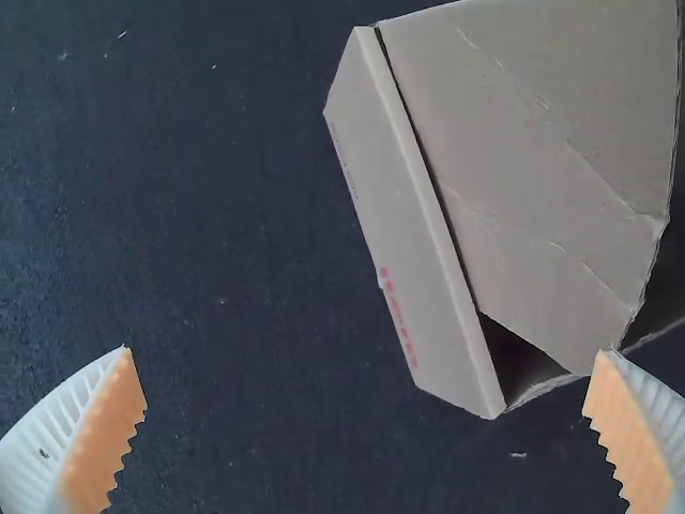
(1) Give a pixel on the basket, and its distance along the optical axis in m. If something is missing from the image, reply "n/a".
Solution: n/a
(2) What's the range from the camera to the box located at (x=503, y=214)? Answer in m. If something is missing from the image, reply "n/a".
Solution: Approx. 0.162 m.
